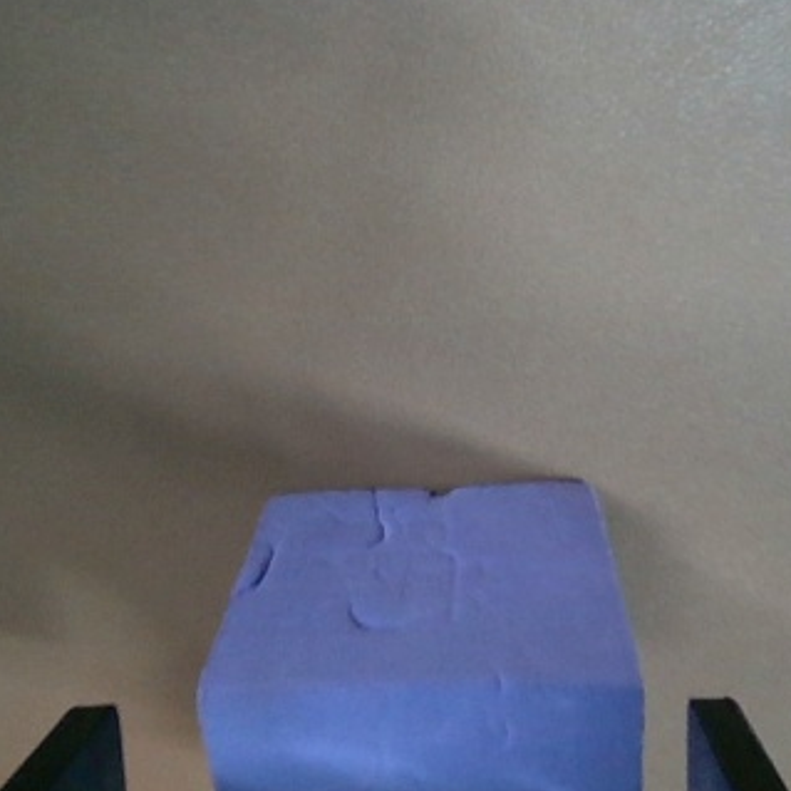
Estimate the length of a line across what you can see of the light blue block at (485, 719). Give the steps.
True span ≈ 5.7 cm
Endpoints: (202, 719), (640, 719)
Span in the image = 640 - 202 = 438 px
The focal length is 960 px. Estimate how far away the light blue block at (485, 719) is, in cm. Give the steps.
Depth = focal length × true span / span in the image = 960 × 5.7 / 438 = 12.5 cm
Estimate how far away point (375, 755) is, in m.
0.12
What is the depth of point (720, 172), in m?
0.16
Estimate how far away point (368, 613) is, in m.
0.14
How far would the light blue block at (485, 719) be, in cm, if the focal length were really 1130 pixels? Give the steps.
Depth = focal length × true span / span in the image = 1130 × 5.7 / 438 = 14.7 cm
